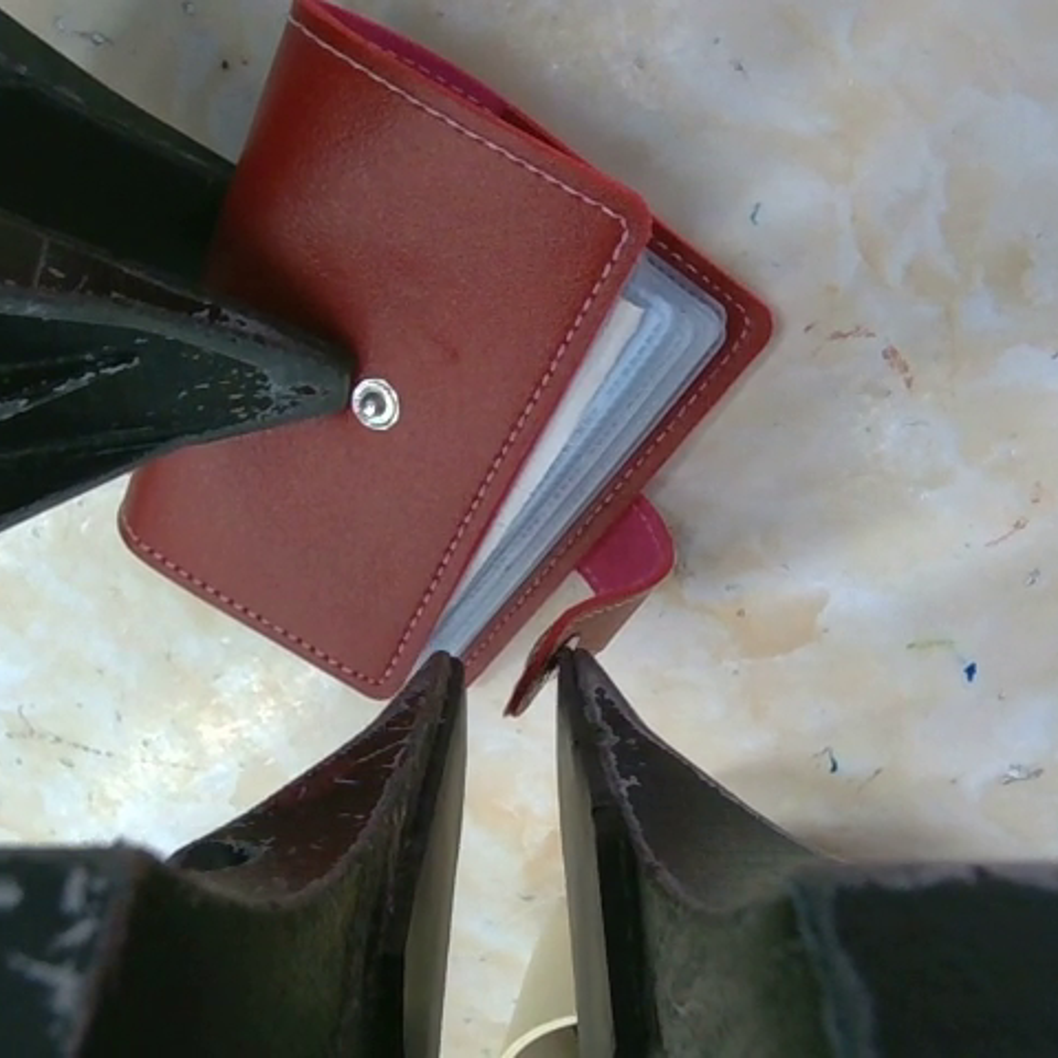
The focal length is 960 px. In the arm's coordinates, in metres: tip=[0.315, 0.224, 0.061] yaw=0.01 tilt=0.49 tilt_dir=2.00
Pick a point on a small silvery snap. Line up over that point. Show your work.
Small silvery snap: at (375, 402)
Where the gripper would land: (547, 582)
Offset right in the picture ≈ -0.028 m
Offset up in the picture ≈ 0.035 m
Picture right, in the arm's axes = (cos(yaw), sin(yaw)) = (cos(0.01), sin(0.01)) = (1.000, 0.010)
Picture up, in the arm's axes = (-sin(yaw), cos(yaw)) = (-0.010, 1.000)
Move = offset right * picture right + offset up * picture up = -0.028 * (1.000, 0.010) + 0.035 * (-0.010, 1.000) = (-0.028, 0.035) m
Goal = tip + move = (0.315, 0.224) + (-0.028, 0.035) = (0.287, 0.259) m
Distance to move = sqrt((-0.028)^2 + 0.035^2) = 0.045 m
Already lined up (within 0.02 m)? 0.045 >= 0.02, so no
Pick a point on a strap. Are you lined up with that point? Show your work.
Strap: at (629, 560)
Where the gripper would land: (547, 582)
Offset right in the picture ≈ 0.014 m
Offset up in the picture ≈ 0.003 m
Picture right, in the arm's axes = (cos(yaw), sin(yaw)) = (cos(0.01), sin(0.01)) = (1.000, 0.010)
Picture up, in the arm's axes = (-sin(yaw), cos(yaw)) = (-0.010, 1.000)
Move = offset right * picture right + offset up * picture up = 0.014 * (1.000, 0.010) + 0.003 * (-0.010, 1.000) = (0.014, 0.003) m
Goal = tip + move = (0.315, 0.224) + (0.014, 0.003) = (0.329, 0.227) m
Distance to move = sqrt(0.014^2 + 0.003^2) = 0.014 m
Lined up (within 0.02 m)? 0.014 < 0.02, so yes
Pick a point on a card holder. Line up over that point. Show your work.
Card holder: at (428, 236)
Where the gripper would land: (547, 582)
Offset right in the picture ≈ -0.016 m
Offset up in the picture ≈ 0.062 m
Picture right, in the arm's axes = (cos(yaw), sin(yaw)) = (cos(0.01), sin(0.01)) = (1.000, 0.010)
Picture up, in the arm's axes = (-sin(yaw), cos(yaw)) = (-0.010, 1.000)
Move = offset right * picture right + offset up * picture up = -0.016 * (1.000, 0.010) + 0.062 * (-0.010, 1.000) = (-0.017, 0.062) m
Goal = tip + move = (0.315, 0.224) + (-0.017, 0.062) = (0.298, 0.286) m
Distance to move = sqrt((-0.017)^2 + 0.062^2) = 0.064 m
Already lined up (within 0.02 m)? 0.064 >= 0.02, so no
